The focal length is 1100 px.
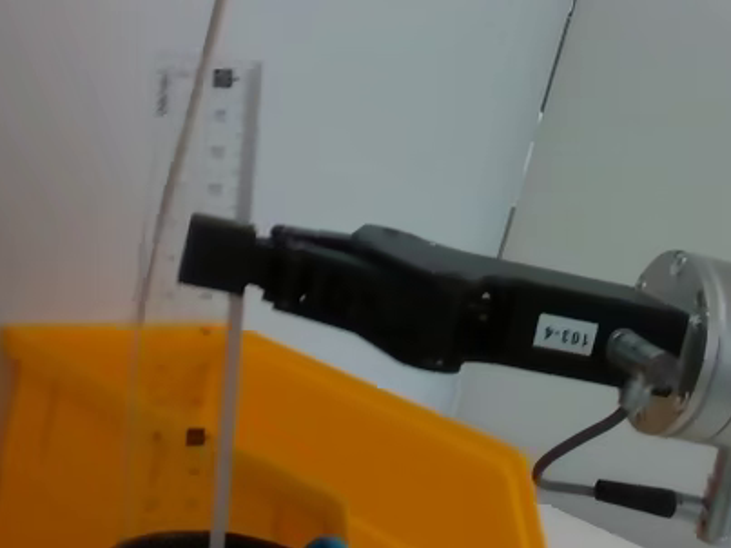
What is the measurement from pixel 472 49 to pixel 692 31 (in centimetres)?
17.8

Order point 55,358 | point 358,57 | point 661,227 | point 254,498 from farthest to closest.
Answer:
point 661,227
point 358,57
point 55,358
point 254,498

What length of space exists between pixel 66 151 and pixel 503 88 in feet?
1.247

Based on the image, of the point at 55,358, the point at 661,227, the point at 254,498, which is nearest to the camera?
the point at 254,498

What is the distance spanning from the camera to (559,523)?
77.4cm

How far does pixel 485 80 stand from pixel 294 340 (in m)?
0.226

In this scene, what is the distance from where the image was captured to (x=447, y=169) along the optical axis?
2.421ft

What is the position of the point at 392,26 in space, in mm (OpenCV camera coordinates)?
(16, -143, 629)

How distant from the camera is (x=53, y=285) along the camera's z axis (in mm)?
486

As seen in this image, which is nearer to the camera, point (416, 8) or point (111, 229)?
point (111, 229)

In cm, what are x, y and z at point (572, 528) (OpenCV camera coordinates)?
(14.4, 17.7, 77.2)

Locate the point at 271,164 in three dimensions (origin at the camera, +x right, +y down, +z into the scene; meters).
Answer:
(-0.050, -0.058, 0.581)

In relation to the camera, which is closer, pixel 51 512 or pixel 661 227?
pixel 51 512

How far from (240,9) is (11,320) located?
0.175 metres

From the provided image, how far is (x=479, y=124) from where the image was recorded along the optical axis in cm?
75.5

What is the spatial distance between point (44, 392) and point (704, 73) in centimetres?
52.3

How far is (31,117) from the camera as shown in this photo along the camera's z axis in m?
0.446

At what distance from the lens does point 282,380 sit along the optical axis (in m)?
0.546

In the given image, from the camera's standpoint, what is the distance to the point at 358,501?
51.6 centimetres

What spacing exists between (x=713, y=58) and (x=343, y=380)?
1.335ft

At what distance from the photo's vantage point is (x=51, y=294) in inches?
19.17

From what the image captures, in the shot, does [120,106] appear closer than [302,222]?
Yes

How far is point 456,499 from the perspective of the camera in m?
0.489
